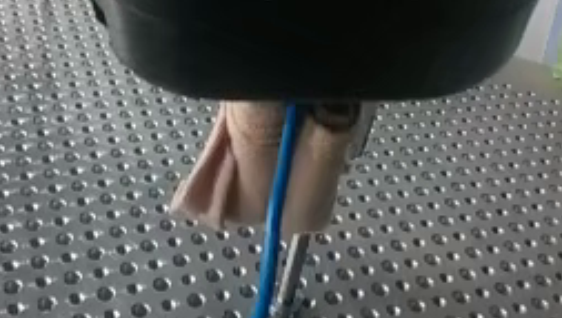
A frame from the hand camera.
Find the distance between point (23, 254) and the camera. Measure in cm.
33.9 cm
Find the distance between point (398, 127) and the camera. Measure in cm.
50.0 cm
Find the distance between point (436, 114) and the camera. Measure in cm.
52.6 cm
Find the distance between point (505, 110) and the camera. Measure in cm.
55.1 cm
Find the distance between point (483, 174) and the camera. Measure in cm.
46.9 cm
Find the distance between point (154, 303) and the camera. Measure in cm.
32.8 cm
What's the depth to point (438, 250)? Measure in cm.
39.8 cm
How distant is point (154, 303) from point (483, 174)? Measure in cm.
25.2 cm
